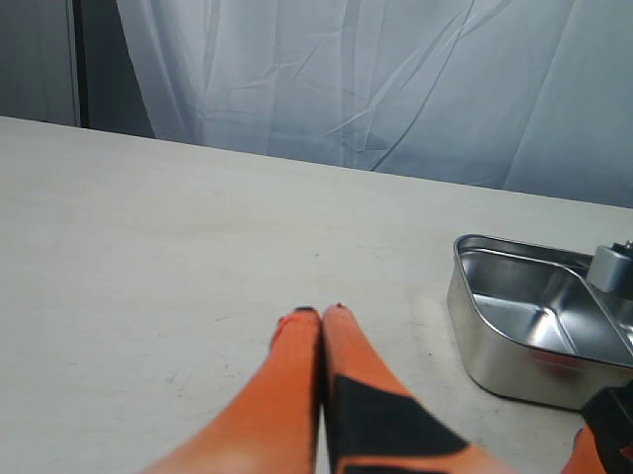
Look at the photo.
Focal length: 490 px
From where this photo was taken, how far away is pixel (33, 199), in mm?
Its depth is about 506 millimeters.
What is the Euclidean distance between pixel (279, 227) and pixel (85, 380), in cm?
Estimated: 25.5 centimeters.
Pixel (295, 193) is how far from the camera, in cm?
The depth is 61.3 centimeters.
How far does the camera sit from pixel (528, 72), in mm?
Its depth is about 728 millimeters.
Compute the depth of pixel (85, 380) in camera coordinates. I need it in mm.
I'd say 326 millimeters.
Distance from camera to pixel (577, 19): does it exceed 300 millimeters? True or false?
true
